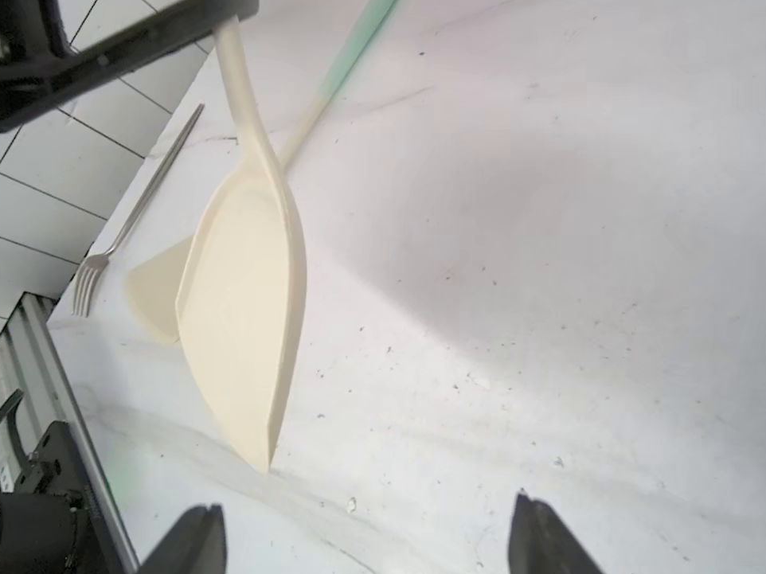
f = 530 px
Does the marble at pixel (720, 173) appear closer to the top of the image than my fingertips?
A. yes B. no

A. yes

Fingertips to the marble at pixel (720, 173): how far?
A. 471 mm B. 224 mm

B. 224 mm

